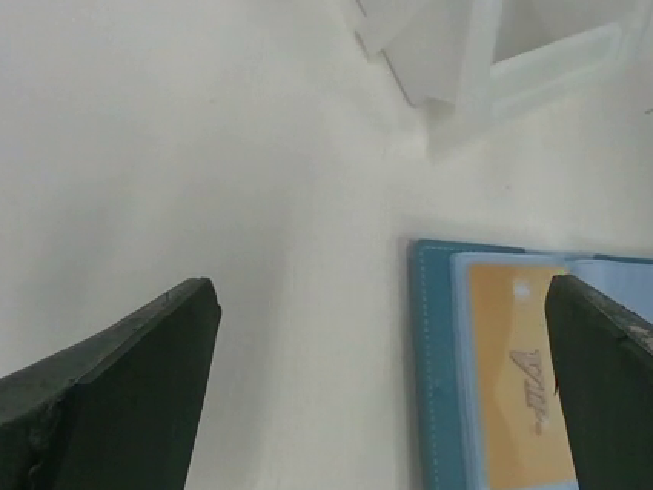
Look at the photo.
### is the gold card on the gripper's right side
(Y/N)
Y.

### How far forward along the gripper's axis does the gold card sit relative to the gripper's fingertips in cm? Digits only.
1.9

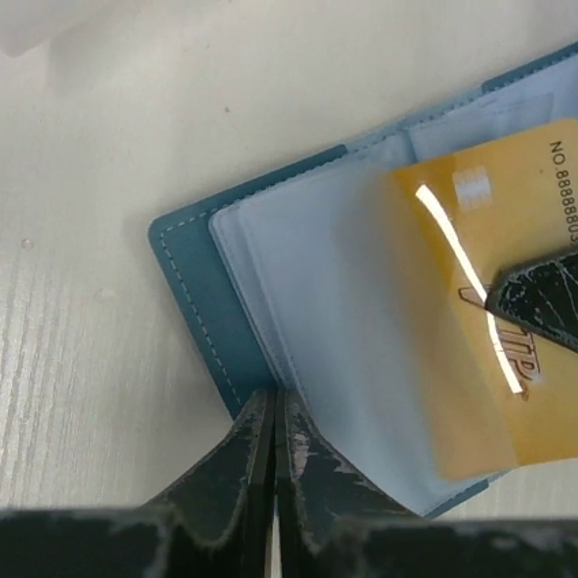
### is the gold credit card on the gripper's right side
(Y/N)
Y.

### How far forward along the gripper's axis does the teal wallet sit relative to the gripper's fingertips in cm? Digits only.
3.0

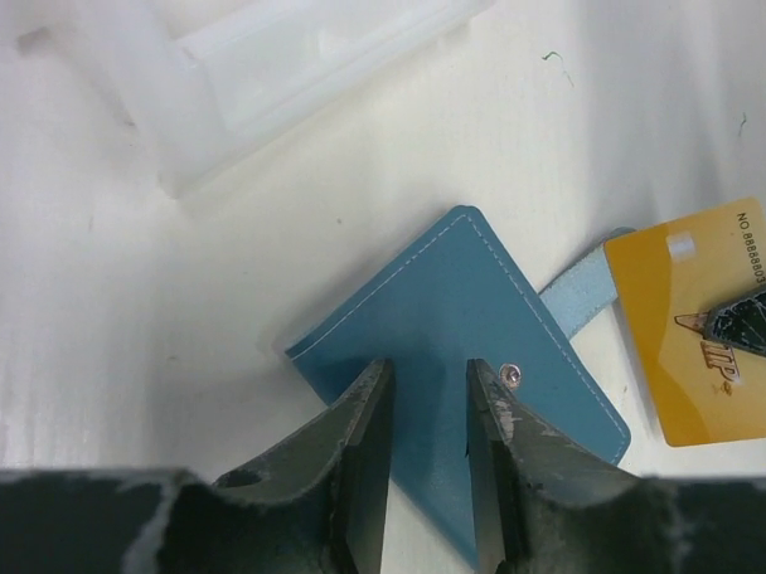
### is the gold card on the gripper's right side
(Y/N)
Y.

### How far forward along the gripper's axis does the gold card sit relative to the gripper's fingertips in cm? Digits only.
1.8

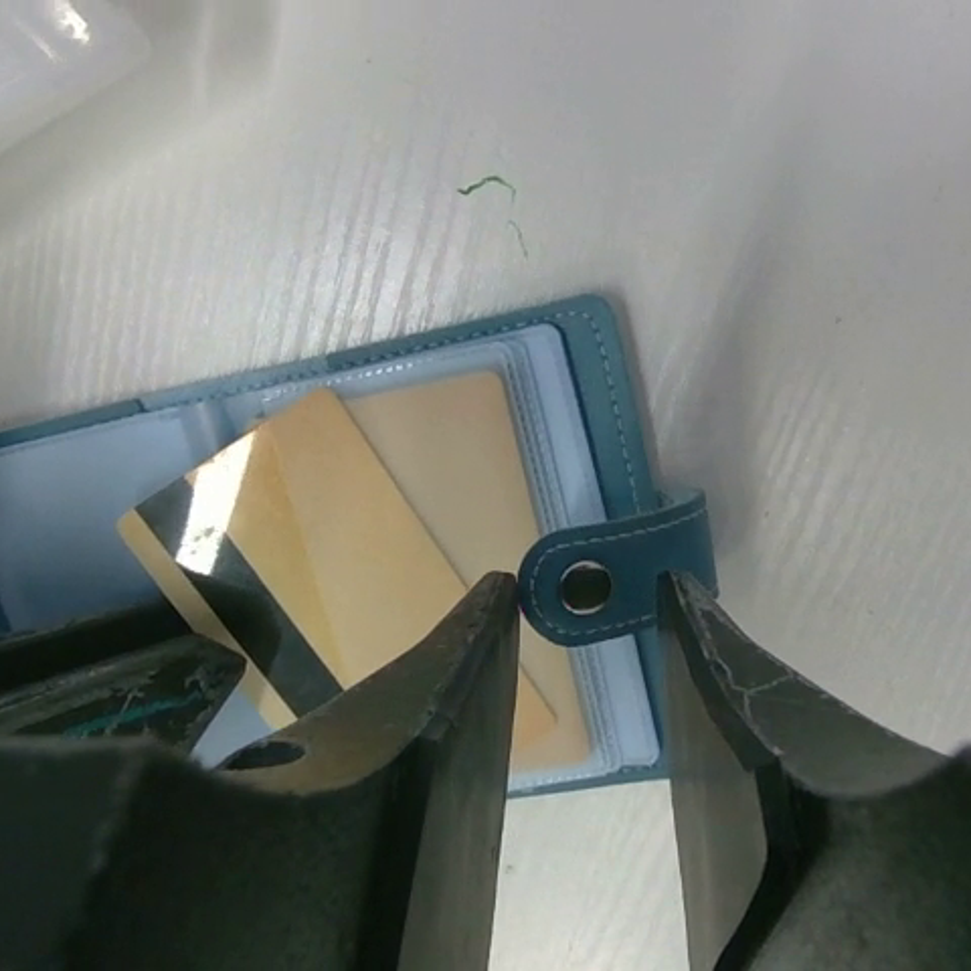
### is the tan credit card located at [286, 520] on the gripper's right side
(Y/N)
N.

### How far forward along the gripper's axis does the tan credit card located at [286, 520] sit relative to the gripper's fingertips in cm? Digits only.
2.8

